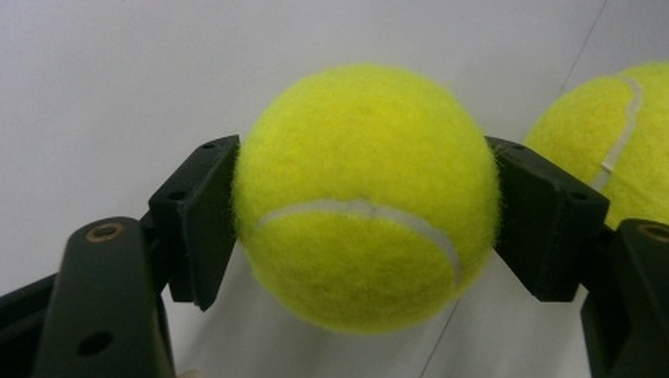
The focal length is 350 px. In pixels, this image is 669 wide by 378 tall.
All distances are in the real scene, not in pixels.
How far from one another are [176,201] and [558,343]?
0.130 meters

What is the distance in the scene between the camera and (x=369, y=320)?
82 mm

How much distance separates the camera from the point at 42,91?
120mm

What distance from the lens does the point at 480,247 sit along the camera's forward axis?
8.4 cm

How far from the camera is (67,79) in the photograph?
0.401 feet

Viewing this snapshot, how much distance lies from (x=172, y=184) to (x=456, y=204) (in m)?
0.063

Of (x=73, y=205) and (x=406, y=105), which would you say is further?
(x=73, y=205)

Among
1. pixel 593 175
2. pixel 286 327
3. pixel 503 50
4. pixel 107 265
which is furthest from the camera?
pixel 503 50

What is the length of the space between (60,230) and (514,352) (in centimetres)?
15.3

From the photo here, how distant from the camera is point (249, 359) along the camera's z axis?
0.351ft

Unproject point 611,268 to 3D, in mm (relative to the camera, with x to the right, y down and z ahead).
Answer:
(54, 15, 67)

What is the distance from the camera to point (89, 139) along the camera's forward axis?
11.8 cm

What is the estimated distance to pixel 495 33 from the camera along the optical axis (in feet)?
0.497

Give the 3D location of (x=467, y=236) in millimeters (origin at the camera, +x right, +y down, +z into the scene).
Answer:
(30, 11, 80)

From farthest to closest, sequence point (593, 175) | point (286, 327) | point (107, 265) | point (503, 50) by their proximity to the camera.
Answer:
point (503, 50) → point (286, 327) → point (593, 175) → point (107, 265)

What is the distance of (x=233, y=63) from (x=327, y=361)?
0.360 feet

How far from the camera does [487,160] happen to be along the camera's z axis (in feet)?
0.282

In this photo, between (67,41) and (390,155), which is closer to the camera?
(390,155)

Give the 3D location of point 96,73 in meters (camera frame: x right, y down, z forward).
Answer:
(-0.085, -0.041, 0.124)

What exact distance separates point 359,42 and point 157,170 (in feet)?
0.297

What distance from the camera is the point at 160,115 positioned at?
0.123 metres

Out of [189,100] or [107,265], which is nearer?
[107,265]

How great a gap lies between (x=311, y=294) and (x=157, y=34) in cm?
11.4
